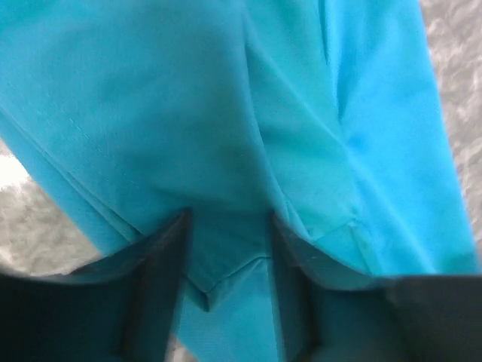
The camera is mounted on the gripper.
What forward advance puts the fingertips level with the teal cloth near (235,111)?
Looks like 3.3 cm.
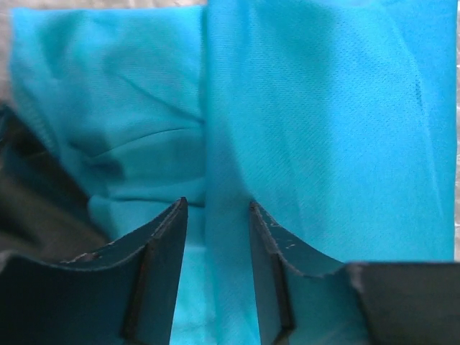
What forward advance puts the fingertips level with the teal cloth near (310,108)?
Looks like 4.1 cm.
